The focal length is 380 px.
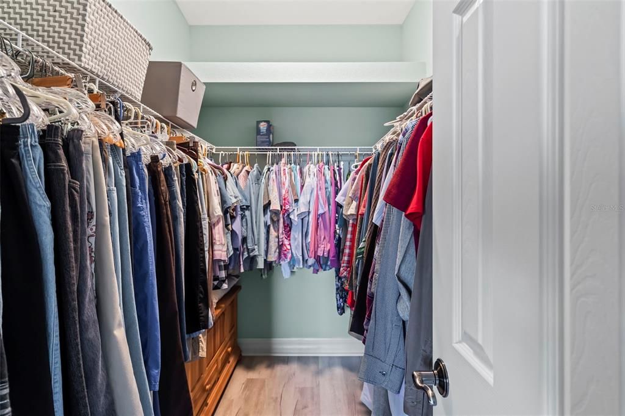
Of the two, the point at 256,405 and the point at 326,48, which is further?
the point at 326,48

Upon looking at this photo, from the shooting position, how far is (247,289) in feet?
10.8

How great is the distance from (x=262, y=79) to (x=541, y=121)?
2352 millimetres

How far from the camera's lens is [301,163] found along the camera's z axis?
3.13 meters

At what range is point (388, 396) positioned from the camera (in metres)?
1.49

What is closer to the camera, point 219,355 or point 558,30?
point 558,30

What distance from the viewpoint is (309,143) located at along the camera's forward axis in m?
3.23

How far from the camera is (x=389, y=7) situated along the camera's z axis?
2.79 m

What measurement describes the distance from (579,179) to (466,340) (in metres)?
0.37

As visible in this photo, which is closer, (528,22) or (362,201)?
(528,22)

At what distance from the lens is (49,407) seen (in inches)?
26.4

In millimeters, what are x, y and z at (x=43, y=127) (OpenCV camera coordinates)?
(-585, -175, 819)

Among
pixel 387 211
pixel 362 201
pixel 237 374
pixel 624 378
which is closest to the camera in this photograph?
pixel 624 378

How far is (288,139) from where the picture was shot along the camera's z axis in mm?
3232

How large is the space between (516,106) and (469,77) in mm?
180

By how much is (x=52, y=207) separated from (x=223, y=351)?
2.16 m

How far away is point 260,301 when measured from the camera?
130 inches

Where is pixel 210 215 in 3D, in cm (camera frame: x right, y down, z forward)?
(-50, 3, 184)

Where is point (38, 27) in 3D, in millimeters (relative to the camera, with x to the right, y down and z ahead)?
(-824, -544, 1130)

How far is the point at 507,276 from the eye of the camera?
52 cm

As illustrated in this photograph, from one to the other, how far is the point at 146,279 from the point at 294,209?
165 centimetres

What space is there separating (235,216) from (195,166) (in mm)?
711

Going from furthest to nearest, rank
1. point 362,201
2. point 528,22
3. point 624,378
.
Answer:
point 362,201 → point 528,22 → point 624,378
